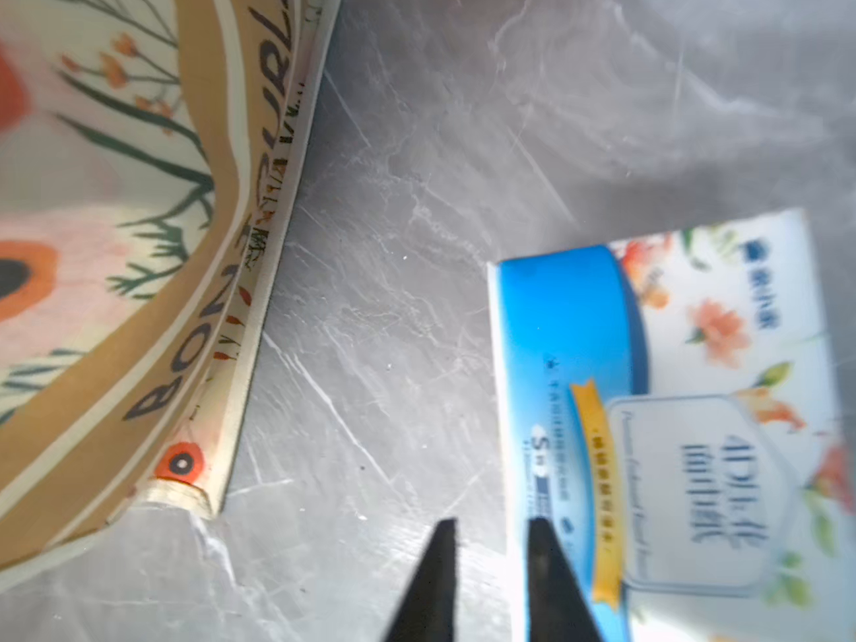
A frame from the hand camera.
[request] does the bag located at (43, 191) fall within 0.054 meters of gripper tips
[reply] no
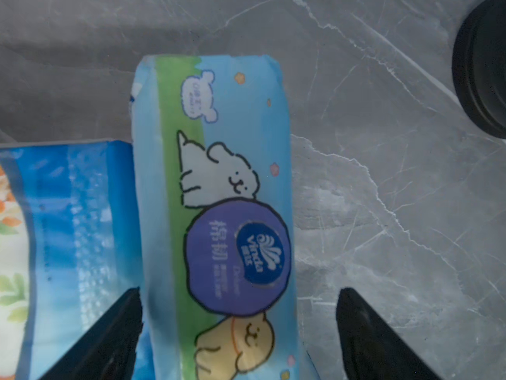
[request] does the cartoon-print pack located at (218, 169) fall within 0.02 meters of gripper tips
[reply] no
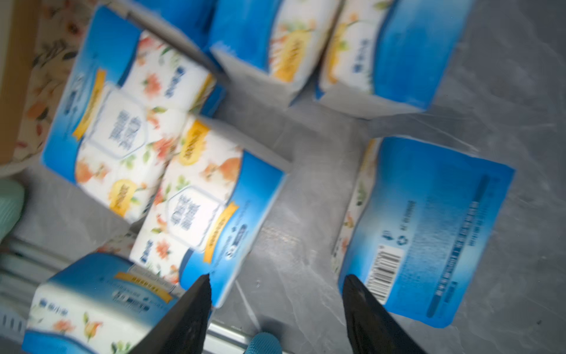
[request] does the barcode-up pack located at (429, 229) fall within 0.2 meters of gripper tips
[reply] yes
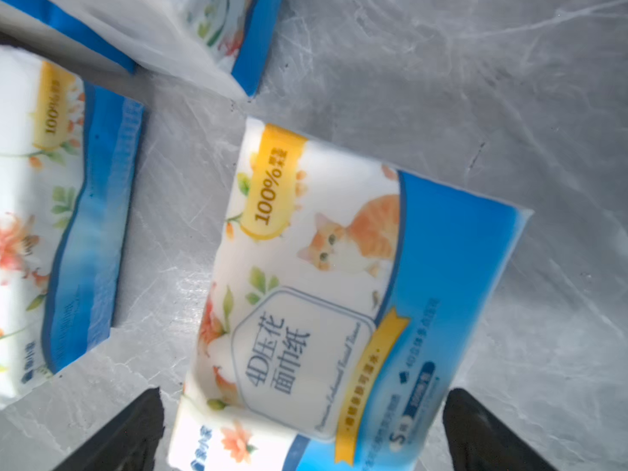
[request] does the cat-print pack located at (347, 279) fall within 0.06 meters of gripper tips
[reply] yes
